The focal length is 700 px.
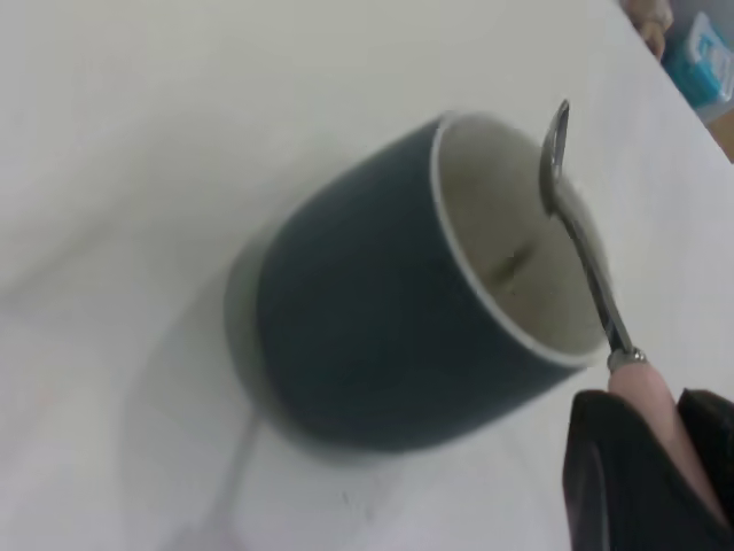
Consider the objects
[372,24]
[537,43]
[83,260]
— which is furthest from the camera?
[537,43]

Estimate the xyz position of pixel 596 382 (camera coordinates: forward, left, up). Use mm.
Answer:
(358, -113, -50)

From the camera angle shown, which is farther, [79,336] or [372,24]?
[372,24]

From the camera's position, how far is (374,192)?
0.190m

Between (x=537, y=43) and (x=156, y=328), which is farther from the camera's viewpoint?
(x=537, y=43)

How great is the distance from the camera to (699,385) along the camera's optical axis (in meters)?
0.439

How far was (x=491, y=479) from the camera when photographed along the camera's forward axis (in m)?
0.278

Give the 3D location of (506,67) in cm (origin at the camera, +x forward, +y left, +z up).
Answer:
(44.3, -8.2, 13.6)

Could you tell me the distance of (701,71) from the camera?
49.84 inches

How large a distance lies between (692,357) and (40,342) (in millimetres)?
390

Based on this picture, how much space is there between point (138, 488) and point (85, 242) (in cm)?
7.3

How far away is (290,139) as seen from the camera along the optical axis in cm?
28.5

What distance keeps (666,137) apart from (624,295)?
238 millimetres

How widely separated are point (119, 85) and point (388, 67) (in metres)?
0.154

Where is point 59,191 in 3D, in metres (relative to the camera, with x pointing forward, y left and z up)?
(0.210, 0.093, 0.027)

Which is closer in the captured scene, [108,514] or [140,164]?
[108,514]

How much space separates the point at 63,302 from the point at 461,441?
155mm

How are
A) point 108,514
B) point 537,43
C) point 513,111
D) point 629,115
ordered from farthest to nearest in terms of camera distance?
point 629,115 → point 537,43 → point 513,111 → point 108,514

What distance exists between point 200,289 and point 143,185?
0.128ft

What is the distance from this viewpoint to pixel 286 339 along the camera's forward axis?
0.722 feet

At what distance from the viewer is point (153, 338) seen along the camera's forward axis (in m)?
0.210

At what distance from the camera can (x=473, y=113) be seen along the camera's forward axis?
198 millimetres

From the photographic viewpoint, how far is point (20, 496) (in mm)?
170
